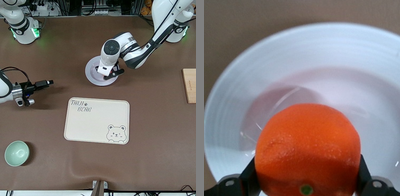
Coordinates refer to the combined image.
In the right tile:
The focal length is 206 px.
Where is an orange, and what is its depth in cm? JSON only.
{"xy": [307, 153], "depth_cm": 11.4}
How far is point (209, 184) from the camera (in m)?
0.230
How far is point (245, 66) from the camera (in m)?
0.150
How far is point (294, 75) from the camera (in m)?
0.163
